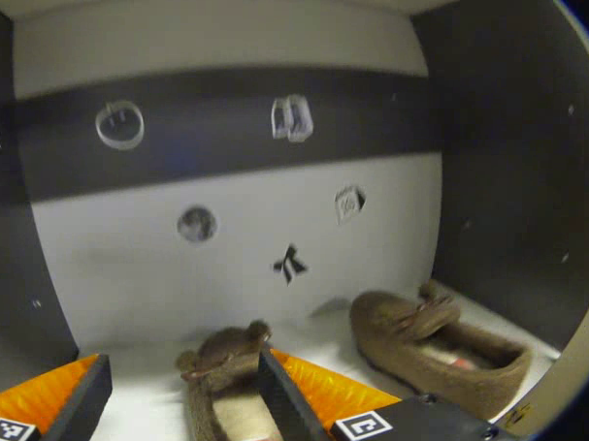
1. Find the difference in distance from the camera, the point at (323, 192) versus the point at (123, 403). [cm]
My estimate is 12.0 cm.
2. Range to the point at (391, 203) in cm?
Its depth is about 37.2 cm.
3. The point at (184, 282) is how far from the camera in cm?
It's roughly 28.3 cm from the lens.
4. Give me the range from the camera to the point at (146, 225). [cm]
The point at (146, 225) sits about 25.4 cm away.
